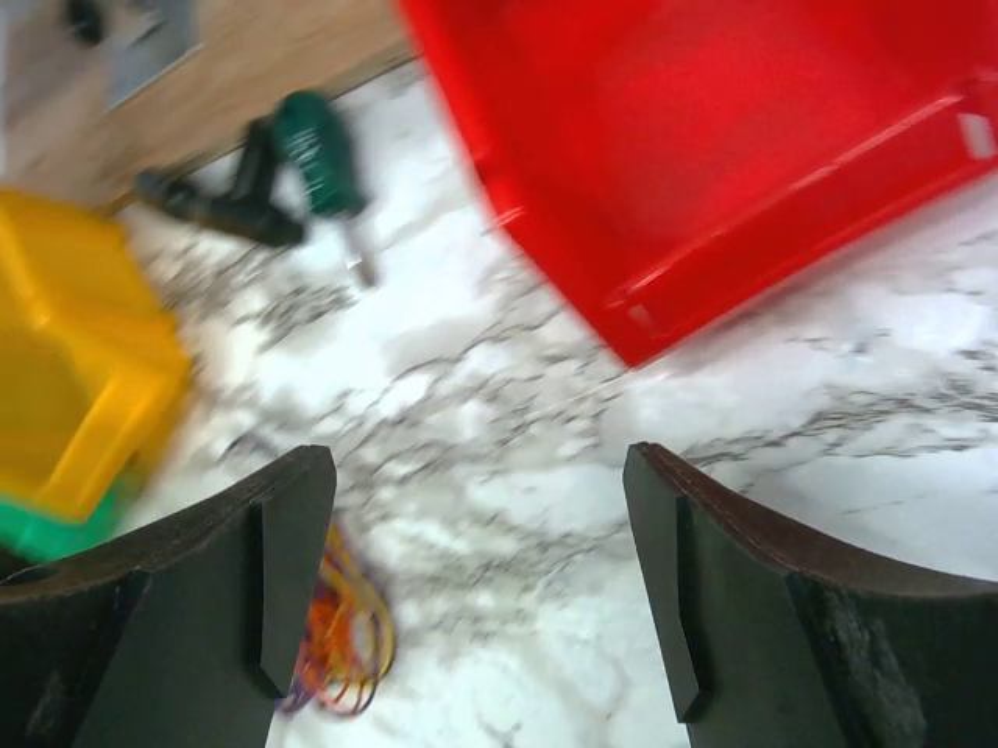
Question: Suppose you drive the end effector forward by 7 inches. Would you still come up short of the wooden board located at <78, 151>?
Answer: Yes

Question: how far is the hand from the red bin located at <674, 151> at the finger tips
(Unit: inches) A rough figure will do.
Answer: 5

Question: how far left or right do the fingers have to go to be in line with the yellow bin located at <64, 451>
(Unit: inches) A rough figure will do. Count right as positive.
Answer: -10

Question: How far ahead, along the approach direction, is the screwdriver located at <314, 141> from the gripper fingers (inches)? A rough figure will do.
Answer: 7

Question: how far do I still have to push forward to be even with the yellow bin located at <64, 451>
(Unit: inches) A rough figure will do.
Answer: 5

